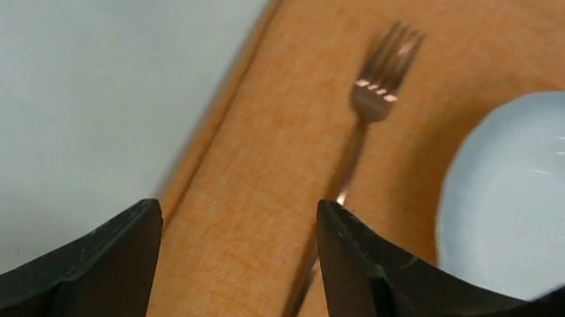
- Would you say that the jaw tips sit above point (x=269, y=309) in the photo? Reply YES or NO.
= YES
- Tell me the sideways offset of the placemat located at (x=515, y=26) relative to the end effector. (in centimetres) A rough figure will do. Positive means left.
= -18
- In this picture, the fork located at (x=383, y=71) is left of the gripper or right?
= right
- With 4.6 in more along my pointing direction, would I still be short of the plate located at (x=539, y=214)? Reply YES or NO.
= NO
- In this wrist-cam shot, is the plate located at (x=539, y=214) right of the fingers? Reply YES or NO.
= YES
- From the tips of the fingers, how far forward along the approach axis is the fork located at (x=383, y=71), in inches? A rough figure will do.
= 5
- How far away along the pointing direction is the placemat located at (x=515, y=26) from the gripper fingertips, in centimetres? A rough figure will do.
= 18
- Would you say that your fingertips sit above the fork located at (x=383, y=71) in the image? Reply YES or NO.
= NO
